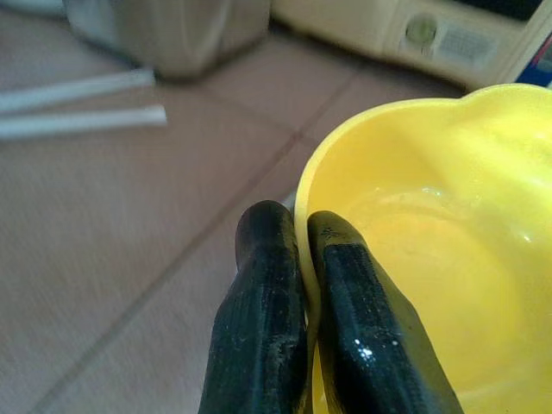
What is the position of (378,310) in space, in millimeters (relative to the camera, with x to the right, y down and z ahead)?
(18, 18, 60)

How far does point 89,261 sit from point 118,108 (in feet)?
0.335

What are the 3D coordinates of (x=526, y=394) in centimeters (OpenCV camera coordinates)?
(8.7, 6.7, 12.1)

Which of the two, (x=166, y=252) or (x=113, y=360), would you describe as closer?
(x=113, y=360)

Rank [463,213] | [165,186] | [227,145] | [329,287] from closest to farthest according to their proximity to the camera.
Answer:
[329,287] → [463,213] → [165,186] → [227,145]

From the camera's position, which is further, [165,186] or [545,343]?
[165,186]

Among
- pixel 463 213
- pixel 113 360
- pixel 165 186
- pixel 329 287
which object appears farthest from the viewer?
pixel 165 186

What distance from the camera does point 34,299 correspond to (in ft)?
0.451

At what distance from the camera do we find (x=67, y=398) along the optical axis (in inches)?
4.67

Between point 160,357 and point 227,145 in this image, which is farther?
point 227,145

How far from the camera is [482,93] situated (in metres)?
0.138

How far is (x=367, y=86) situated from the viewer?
262 millimetres

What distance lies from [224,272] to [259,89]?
14.2cm

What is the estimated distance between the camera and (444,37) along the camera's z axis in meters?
0.226

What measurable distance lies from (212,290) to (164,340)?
0.027 metres

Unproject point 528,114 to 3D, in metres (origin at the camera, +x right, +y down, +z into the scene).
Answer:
(0.103, -0.037, 0.141)

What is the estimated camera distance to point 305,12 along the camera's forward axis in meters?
0.262

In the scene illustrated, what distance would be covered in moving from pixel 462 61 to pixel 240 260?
230 millimetres

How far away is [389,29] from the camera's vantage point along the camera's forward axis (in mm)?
238

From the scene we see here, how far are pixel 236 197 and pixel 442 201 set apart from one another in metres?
0.101

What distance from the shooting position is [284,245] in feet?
0.241

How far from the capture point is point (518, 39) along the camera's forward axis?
0.683 feet
